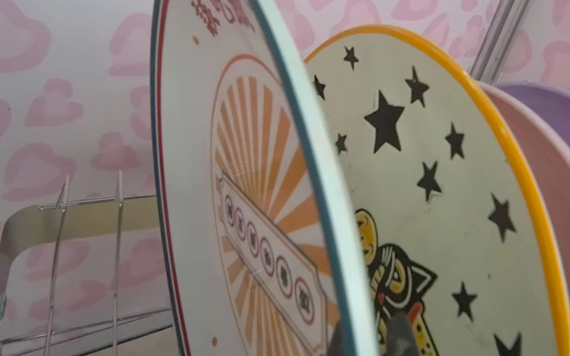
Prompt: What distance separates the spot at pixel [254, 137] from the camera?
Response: That's 16.3 centimetres.

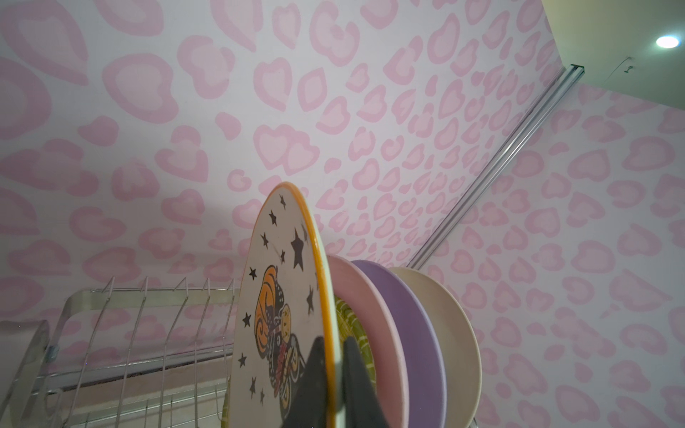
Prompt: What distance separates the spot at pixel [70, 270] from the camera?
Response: That's 34.9 centimetres.

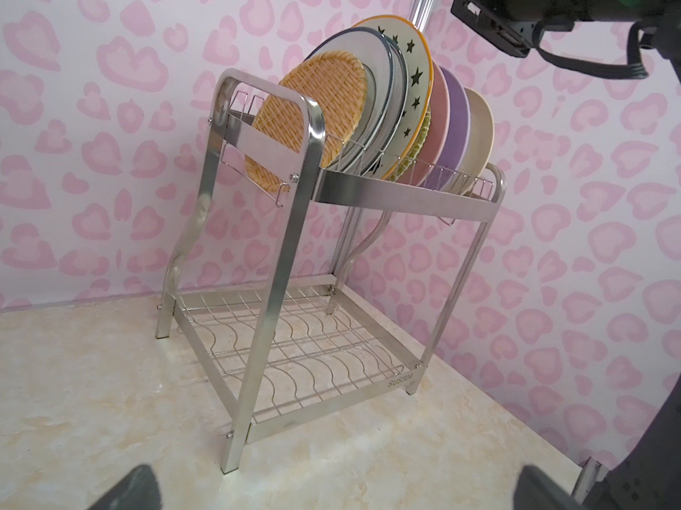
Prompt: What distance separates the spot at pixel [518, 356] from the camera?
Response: That's 81.7 centimetres.

